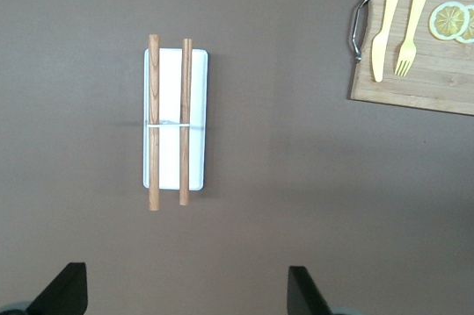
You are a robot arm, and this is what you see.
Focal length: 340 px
What tool-frame translation puts the tip on the white tray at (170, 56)?

5.4 cm to the left, then 18.9 cm up, then 40.4 cm forward

